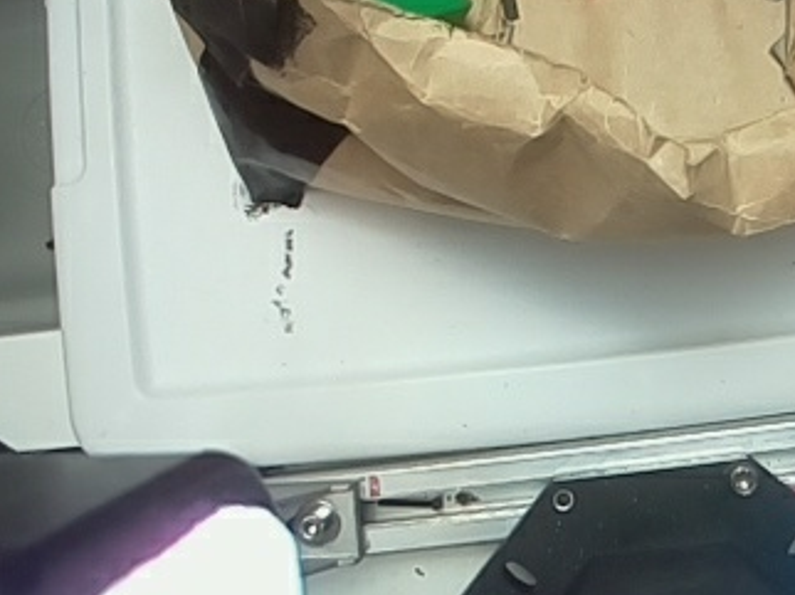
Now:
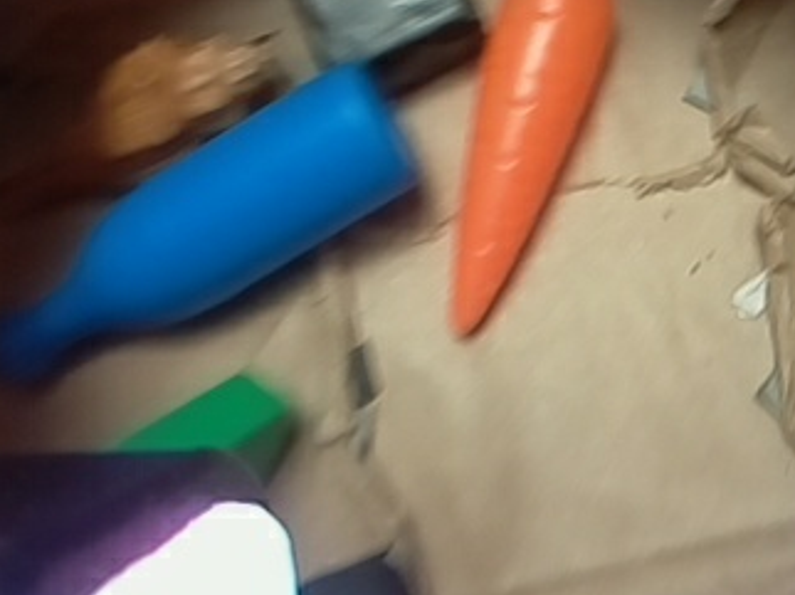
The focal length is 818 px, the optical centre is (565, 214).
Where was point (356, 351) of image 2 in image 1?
out of view
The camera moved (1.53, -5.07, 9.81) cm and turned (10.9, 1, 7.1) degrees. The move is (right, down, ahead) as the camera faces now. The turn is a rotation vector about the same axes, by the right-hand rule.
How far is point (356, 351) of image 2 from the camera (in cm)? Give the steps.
Same point in image 1: out of view, so can't triangulate
Depth by eye: about 18.5 cm
